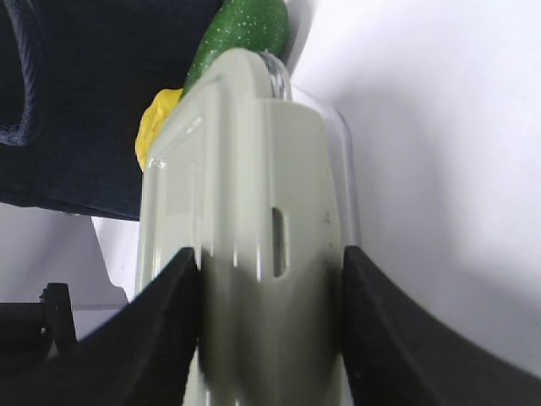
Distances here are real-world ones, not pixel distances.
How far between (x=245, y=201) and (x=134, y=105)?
0.698 ft

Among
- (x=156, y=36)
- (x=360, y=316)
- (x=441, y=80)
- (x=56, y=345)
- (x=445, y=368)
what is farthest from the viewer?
(x=56, y=345)

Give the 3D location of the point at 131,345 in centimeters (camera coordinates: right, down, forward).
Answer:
(-2.4, 2.7, 7.1)

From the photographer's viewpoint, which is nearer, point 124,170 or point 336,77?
point 336,77

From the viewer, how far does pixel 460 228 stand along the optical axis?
127mm

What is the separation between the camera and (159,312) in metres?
0.082

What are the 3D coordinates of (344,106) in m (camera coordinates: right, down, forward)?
(0.030, -0.034, 0.176)

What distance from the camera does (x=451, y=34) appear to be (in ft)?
0.454

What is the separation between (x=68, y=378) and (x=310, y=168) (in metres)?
0.072

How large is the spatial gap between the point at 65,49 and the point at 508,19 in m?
0.242

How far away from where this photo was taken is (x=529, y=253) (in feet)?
0.362

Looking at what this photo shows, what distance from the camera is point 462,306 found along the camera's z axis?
0.404ft

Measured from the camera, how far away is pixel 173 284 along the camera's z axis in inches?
3.64

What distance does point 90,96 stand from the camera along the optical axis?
0.278 metres

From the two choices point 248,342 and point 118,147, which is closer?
point 248,342

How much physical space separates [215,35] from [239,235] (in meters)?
0.127

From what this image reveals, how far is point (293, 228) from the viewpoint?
0.104 m

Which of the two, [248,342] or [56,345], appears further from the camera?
[56,345]

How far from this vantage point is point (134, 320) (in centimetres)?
8.0

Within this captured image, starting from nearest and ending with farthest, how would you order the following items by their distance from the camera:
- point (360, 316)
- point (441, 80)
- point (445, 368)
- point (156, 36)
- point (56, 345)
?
point (445, 368) → point (360, 316) → point (441, 80) → point (156, 36) → point (56, 345)

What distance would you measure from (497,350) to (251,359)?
0.069 m

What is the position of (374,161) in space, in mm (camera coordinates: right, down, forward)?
(39, -10, 159)

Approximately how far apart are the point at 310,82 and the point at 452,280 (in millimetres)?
110
